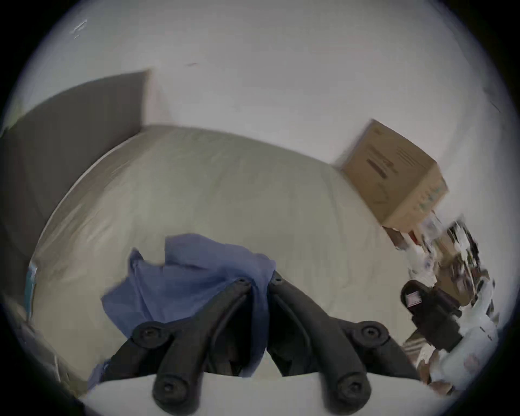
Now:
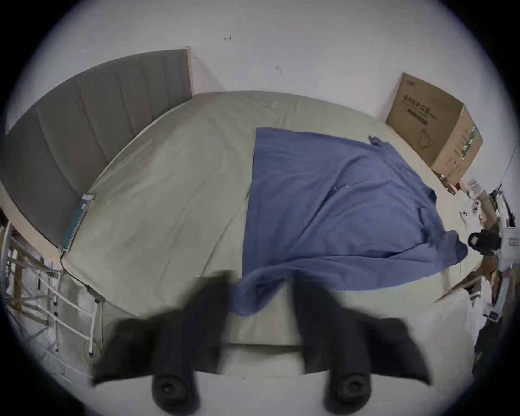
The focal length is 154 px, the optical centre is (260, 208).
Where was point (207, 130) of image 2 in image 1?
[128, 205]
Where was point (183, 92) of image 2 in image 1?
[130, 125]
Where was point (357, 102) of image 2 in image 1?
[317, 150]
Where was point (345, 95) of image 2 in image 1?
[305, 141]
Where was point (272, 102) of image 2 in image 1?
[214, 154]
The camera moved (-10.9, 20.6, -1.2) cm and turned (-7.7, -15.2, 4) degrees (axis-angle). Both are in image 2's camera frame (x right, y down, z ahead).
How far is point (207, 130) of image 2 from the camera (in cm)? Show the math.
Same point in image 1: (128, 205)
Lens distortion: too large to triangulate
Depth ≈ 42.3 cm
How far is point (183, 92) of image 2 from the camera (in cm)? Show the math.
Same point in image 1: (130, 125)
Lens distortion: too large to triangulate
Depth ≈ 66.3 cm
